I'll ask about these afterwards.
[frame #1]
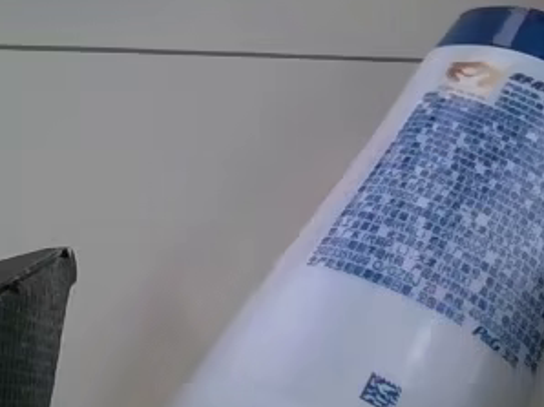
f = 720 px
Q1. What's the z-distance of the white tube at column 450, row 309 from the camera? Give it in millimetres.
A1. 102

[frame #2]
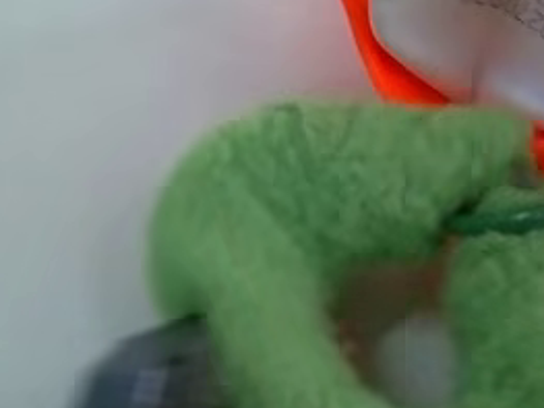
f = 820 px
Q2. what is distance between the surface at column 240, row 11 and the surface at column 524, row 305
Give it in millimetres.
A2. 82

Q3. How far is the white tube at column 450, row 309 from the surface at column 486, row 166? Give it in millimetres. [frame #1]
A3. 31

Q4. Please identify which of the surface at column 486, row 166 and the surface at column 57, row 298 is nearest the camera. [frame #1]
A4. surface at column 57, row 298

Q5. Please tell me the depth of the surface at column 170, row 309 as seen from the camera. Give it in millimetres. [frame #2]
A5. 103

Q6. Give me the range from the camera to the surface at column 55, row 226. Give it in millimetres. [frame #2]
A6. 127

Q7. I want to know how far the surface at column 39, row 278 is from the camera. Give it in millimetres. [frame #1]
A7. 88

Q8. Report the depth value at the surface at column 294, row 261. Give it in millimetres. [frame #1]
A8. 115

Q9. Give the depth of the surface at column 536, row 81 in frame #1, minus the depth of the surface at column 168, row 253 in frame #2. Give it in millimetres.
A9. 34

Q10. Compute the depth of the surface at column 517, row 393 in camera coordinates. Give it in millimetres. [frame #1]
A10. 99

